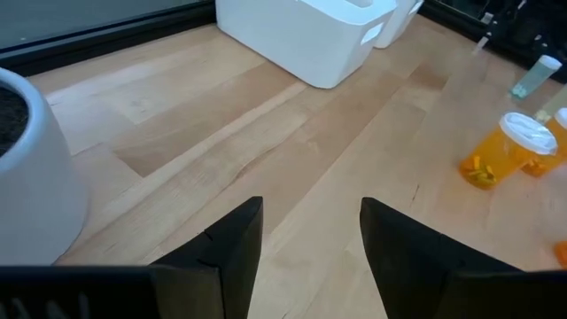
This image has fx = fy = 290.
[request] How far should I advance the hand so its fingertips are level with the white cap at column 524, row 129 in inches? Just the number.
[reply] 5.6
[request] How big is the sideways gap from the hand to the white cap at column 524, row 129, and which way in inches?
[reply] right: 7.6
[request] How far forward of the tool tip is the plant pot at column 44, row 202, along the tool axis in inches? Just the number.
[reply] 0.8
[request] What is the lateral distance, with direction, from the gripper tips to the plant pot in inches?
[reply] left: 4.8
